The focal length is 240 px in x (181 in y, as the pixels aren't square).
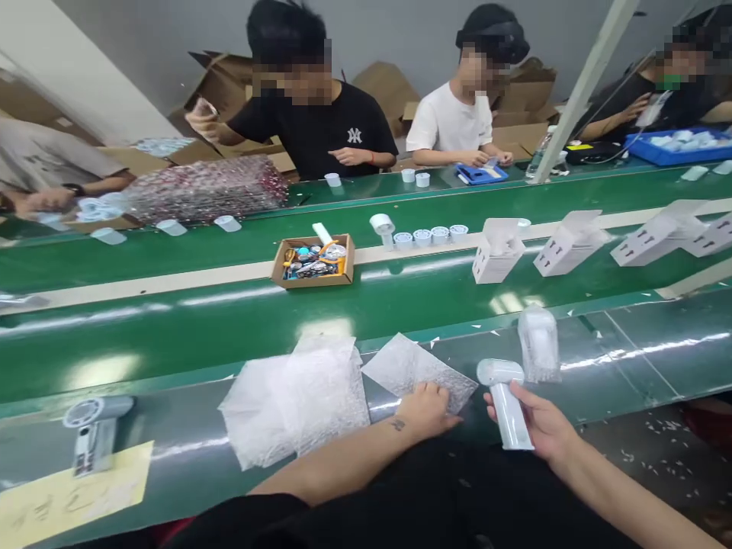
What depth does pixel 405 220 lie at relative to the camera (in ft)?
4.08

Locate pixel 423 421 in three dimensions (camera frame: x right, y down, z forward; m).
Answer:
(0.093, 0.314, 0.378)

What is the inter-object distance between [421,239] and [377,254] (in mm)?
155

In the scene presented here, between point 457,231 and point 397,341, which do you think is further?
point 457,231

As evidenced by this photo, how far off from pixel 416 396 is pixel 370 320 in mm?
354

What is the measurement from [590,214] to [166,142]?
284.2 centimetres

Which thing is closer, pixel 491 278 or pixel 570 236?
pixel 570 236

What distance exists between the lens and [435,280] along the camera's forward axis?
2.296ft

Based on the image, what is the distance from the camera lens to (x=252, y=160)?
41.98 inches

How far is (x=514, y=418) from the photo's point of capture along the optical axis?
30.9cm

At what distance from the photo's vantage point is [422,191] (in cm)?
99.3

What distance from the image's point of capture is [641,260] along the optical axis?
0.52 m

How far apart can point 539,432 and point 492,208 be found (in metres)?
1.16

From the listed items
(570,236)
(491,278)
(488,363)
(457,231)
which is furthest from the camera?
(457,231)

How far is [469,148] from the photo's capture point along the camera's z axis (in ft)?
3.63

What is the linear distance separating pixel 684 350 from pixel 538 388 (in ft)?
1.16

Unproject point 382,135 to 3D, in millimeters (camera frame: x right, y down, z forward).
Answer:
(81, -837, 1108)

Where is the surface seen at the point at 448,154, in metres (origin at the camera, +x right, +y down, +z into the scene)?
(0.345, -0.668, 0.962)

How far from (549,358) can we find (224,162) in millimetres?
1382

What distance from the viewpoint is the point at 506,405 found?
32.4 centimetres

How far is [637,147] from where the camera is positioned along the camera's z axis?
813 mm

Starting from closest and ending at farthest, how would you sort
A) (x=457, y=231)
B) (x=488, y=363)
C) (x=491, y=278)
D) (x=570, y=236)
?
(x=488, y=363)
(x=570, y=236)
(x=491, y=278)
(x=457, y=231)
